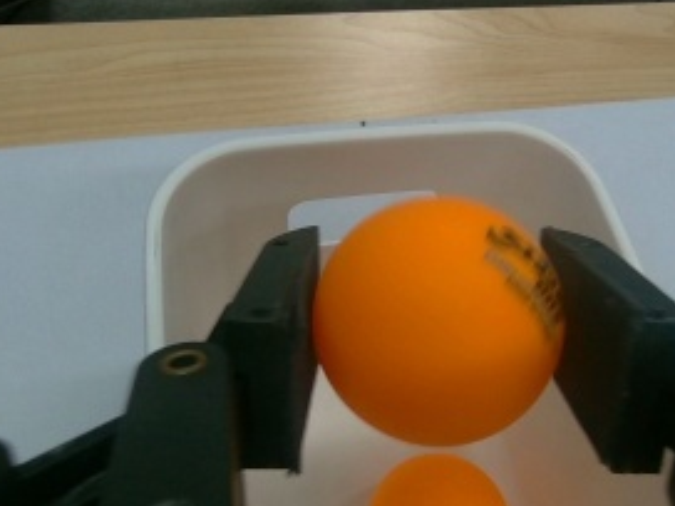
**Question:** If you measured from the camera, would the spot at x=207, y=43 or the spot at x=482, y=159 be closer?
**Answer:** the spot at x=482, y=159

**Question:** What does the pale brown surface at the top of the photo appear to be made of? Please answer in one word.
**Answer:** Wood

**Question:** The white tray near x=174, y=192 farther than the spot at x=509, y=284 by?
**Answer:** 3.0 centimetres

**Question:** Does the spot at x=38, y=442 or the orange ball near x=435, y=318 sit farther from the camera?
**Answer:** the spot at x=38, y=442

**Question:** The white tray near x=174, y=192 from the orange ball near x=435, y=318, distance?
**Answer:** 6.2 centimetres

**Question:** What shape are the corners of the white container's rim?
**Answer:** The corners of the container's rim are rounded.

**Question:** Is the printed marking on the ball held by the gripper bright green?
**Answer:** No, the printed marking on the held ball is dark rather than bright green.

